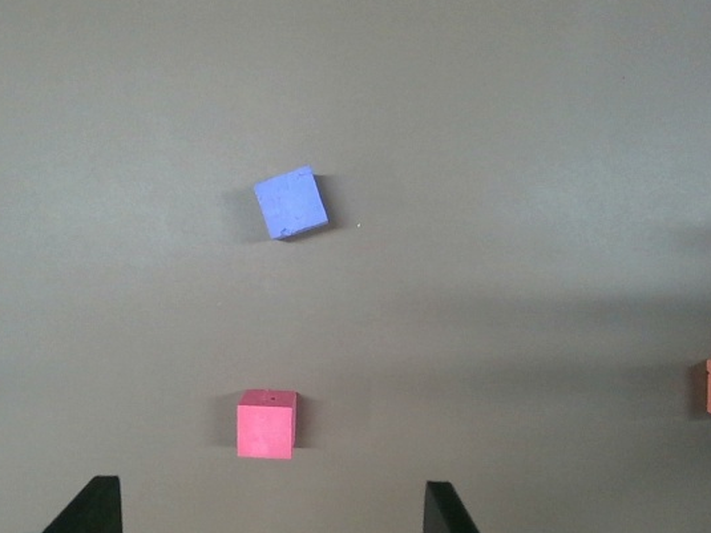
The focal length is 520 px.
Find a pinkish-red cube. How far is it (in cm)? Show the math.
Pixel: (267, 424)
Edge pixels: (267, 390), (267, 459)
Apparent size = 459 − 390 = 69 px
Physical size ≈ 7.8 cm
Distance = focal length × physical size ÷ apparent size = 520 × 7.8 ÷ 69 = 58.8 cm
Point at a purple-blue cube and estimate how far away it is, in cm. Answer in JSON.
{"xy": [290, 205], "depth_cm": 51.9}
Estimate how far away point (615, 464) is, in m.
0.60
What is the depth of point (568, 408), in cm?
59.6
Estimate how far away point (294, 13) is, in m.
0.55
